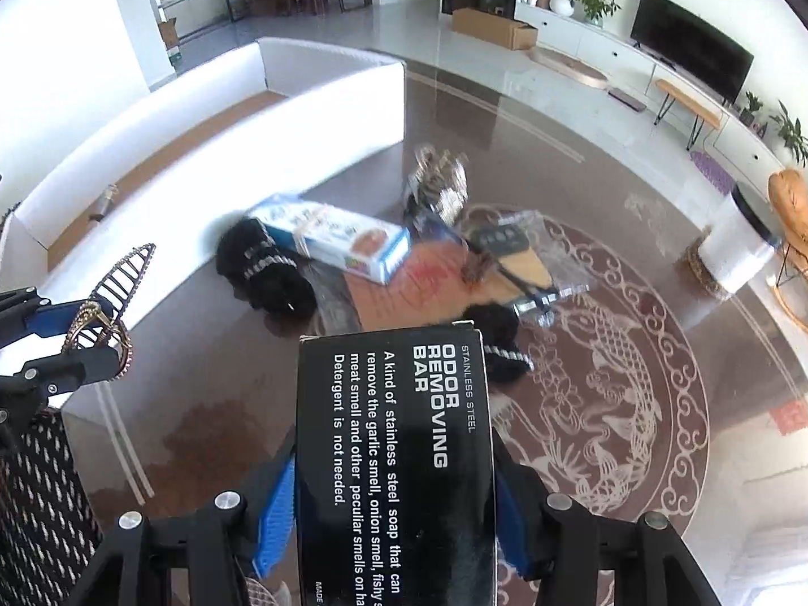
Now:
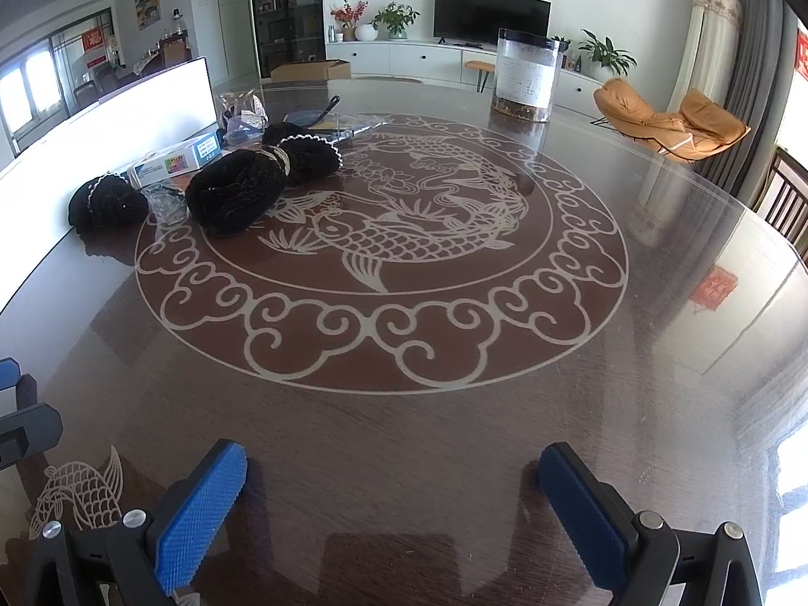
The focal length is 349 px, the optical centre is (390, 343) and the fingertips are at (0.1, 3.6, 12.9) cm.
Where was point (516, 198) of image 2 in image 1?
[644, 459]
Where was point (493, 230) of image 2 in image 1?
[605, 502]
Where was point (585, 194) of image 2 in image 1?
[700, 455]
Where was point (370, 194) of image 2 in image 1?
[538, 420]
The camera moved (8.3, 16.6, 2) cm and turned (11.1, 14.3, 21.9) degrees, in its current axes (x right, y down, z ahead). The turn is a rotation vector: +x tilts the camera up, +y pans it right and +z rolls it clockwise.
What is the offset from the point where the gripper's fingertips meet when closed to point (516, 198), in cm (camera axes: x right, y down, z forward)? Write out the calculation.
In image 1: (644, 459)
Lens distortion: too large to triangulate
Depth by eye ≈ 22.0 cm
Right of the camera ≈ 8.9 cm
Down from the camera ≈ -10.3 cm
From the fingertips = (right, down, depth) - fingertips = (8.9, -10.3, 22.0) - (0.1, 3.6, 12.9) = (8.8, -13.9, 9.1) cm
If I closed now, would that point be between the fingertips? no
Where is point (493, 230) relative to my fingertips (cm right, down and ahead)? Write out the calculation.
In image 1: (605, 502)
Lens distortion: too large to triangulate
Depth by eye ≈ 19.6 cm
Right of the camera ≈ 6.2 cm
Down from the camera ≈ -6.9 cm
From the fingertips = (right, down, depth) - fingertips = (6.2, -6.9, 19.6) - (0.1, 3.6, 12.9) = (6.1, -10.5, 6.7) cm
If I closed now, would that point be between the fingertips? no
